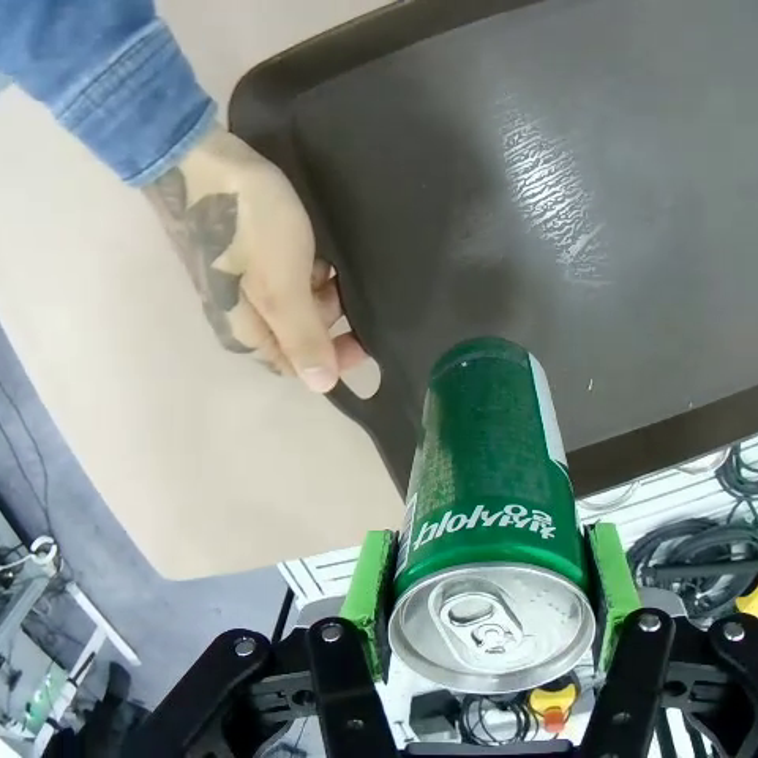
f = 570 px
What does the green can near (498, 490) measure across? Roughly is fine. 0.04 m or so.
Of the green can near (498, 490) and the tray near (611, 204), which lies nearer to the camera? The green can is the nearer one.
